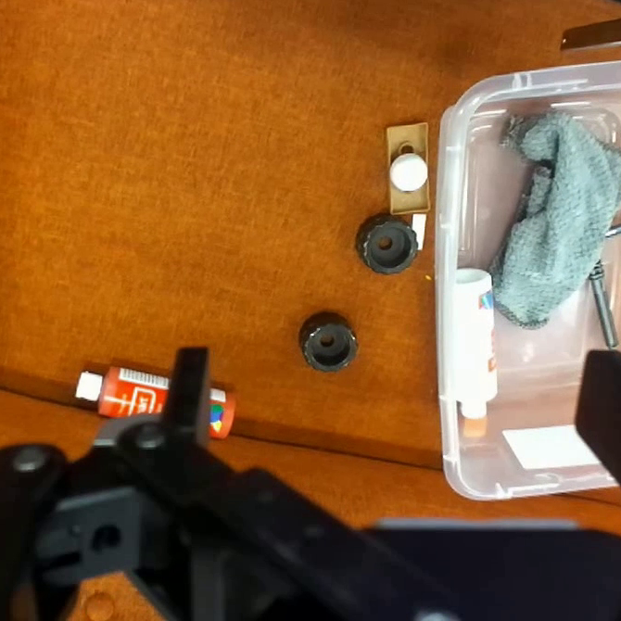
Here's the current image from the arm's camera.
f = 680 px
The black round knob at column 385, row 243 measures 6.5 cm across.
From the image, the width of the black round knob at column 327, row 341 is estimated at 5.8 cm.
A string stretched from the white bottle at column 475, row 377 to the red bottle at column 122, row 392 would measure 37.1 cm.
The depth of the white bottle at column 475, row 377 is 68.4 cm.
